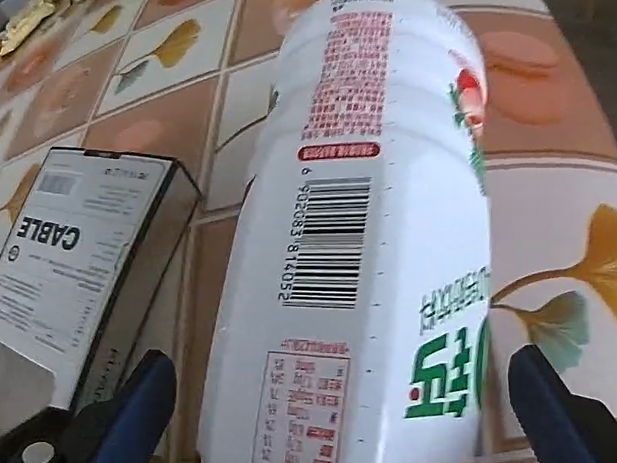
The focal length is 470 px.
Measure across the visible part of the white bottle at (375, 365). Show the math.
Real size ≈ 5.3 cm
Endpoints: (213, 343), (483, 380)
Size in pixels = √((483 − 213)² + (380 − 343)²) = 273 px
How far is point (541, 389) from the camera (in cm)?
8.9
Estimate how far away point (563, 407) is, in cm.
8.1
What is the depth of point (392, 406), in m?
0.07
